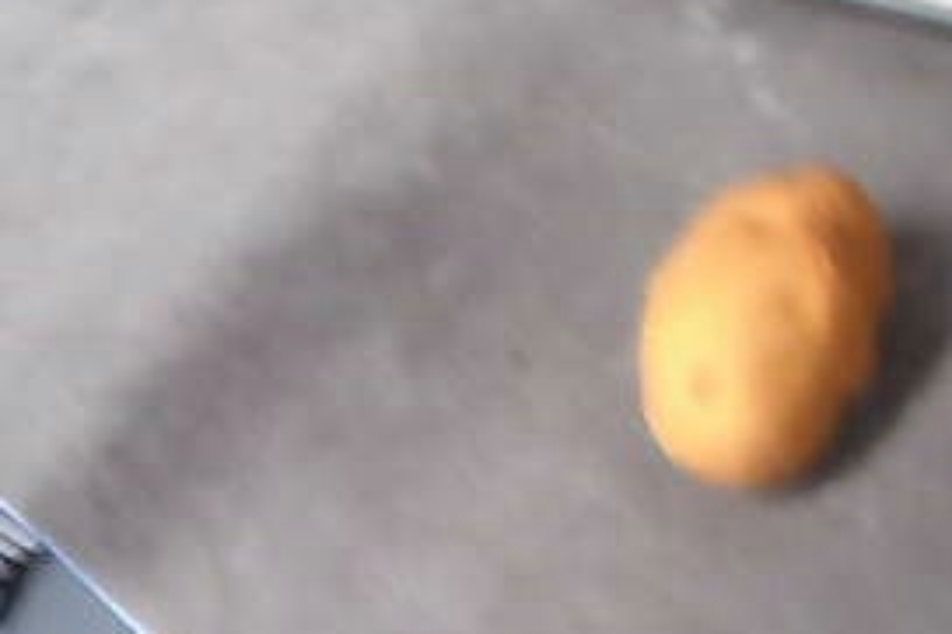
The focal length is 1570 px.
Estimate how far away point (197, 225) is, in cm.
67.1
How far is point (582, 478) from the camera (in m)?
0.499
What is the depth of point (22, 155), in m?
0.771
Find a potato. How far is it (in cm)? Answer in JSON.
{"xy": [761, 324], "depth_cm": 42.5}
